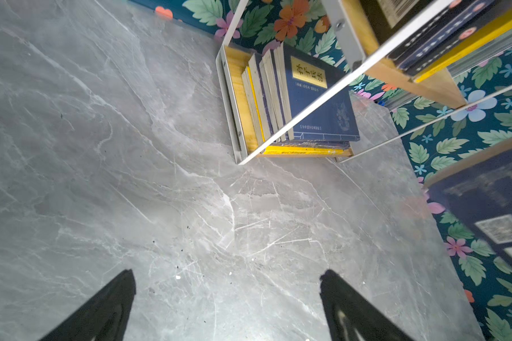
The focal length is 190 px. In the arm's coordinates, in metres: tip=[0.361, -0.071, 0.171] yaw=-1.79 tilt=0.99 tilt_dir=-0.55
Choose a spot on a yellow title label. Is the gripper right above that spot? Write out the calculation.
Yellow title label: at (309, 74)
Spot straight below the gripper: (166, 276)
Offset right in the picture ≈ 0.164 m
Offset up in the picture ≈ 0.268 m
Picture right, in the arm's axes = (cos(yaw), sin(yaw)) = (cos(-1.79), sin(-1.79)) = (-0.217, -0.976)
Picture up, in the arm's axes = (-sin(yaw), cos(yaw)) = (0.976, -0.217)
Move = offset right × picture right + offset up × picture up = 0.164 × (-0.217, -0.976) + 0.268 × (0.976, -0.217) = (0.226, -0.218) m
Target = tip + move = (0.361, -0.071) + (0.226, -0.218) = (0.587, -0.289) m
Length of the move = √(0.226² + (-0.218)²) = 0.314 m
Lined up (within 0.02 m)? 0.314 ≥ 0.02, so no
